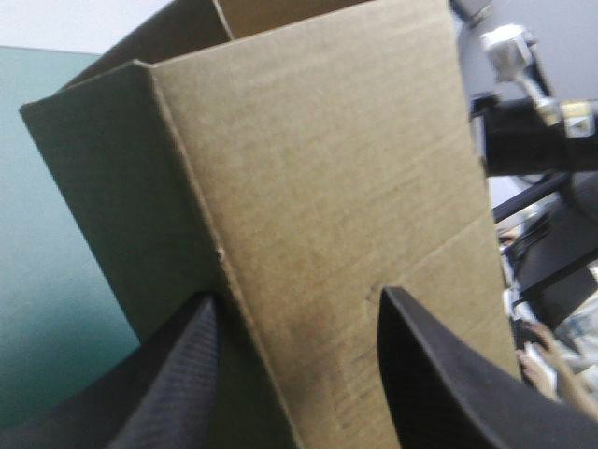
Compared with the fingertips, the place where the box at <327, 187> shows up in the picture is higher.
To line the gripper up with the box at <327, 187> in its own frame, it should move 0.7 cm to the right and 3.1 cm up.
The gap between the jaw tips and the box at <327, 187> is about 3.7 cm.
